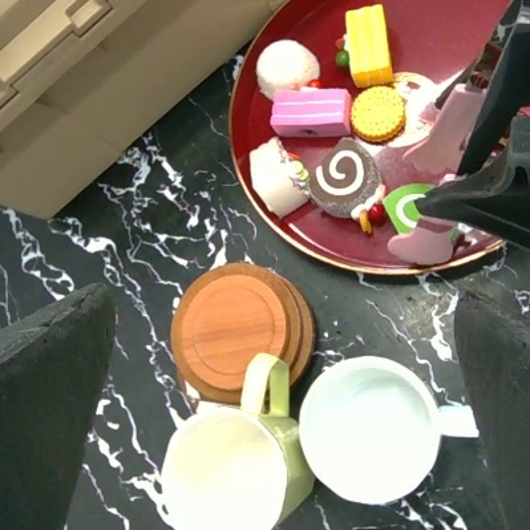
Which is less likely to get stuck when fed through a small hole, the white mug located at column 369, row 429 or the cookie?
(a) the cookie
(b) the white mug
(a)
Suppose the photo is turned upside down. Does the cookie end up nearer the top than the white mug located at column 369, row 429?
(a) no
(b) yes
(a)
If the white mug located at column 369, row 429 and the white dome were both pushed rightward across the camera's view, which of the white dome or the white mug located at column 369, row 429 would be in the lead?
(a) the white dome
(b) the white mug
(b)
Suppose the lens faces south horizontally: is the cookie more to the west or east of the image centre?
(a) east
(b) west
(b)
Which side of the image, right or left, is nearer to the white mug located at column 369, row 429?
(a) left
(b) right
(b)
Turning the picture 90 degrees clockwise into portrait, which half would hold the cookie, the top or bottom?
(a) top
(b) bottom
(b)
